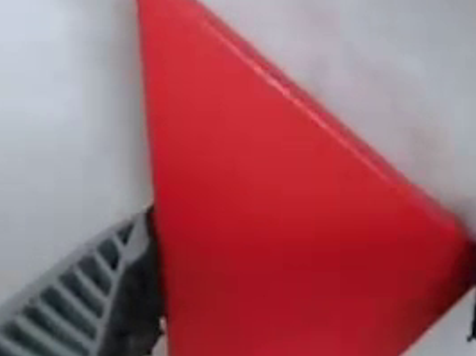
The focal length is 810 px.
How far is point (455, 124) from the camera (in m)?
0.115
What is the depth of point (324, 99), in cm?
11.4
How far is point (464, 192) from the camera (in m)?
0.118
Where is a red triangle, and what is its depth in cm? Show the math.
Position in the image: (310, 263)
Endpoints: (161, 243), (450, 216)
Span in the image = √((450 − 161)² + (243 − 216)²) = 290 px
Physical span ≈ 4.1 cm
Depth = focal length × physical span / span in the image = 810 × 4.1 / 290 = 11.5 cm
